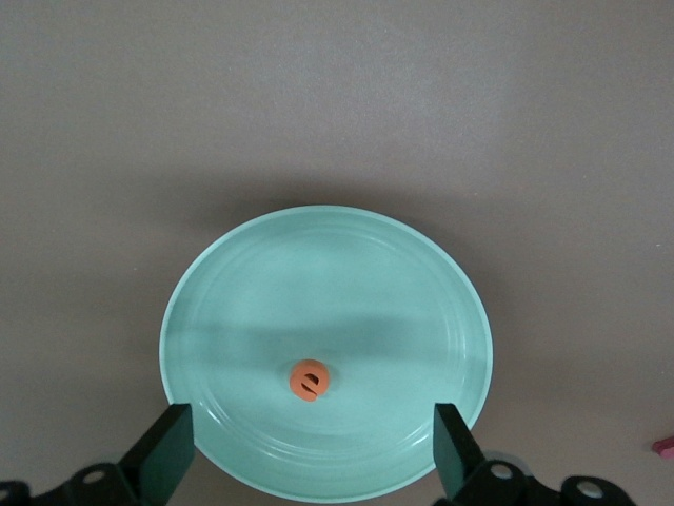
### In gripper coordinates, how is the green plate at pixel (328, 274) offset from the fingertips? (Unit: millimetres) Just the number. Count right and down and forward as positive.
[3, -44, 89]

